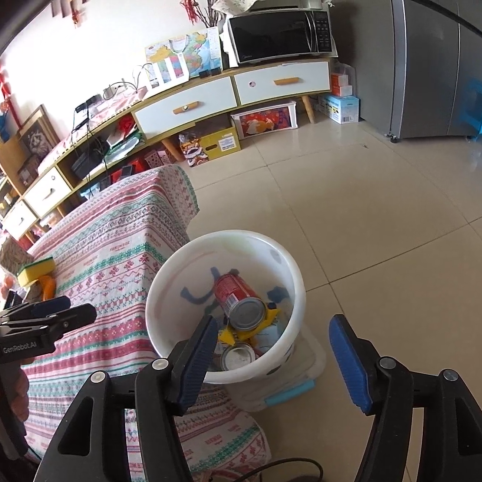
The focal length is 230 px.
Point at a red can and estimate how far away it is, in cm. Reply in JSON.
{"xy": [244, 310], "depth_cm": 28.8}
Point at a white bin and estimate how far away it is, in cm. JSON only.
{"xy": [180, 297], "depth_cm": 30.8}
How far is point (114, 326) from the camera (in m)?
0.230
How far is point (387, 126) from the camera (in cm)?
89.4
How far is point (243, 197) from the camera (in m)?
0.810
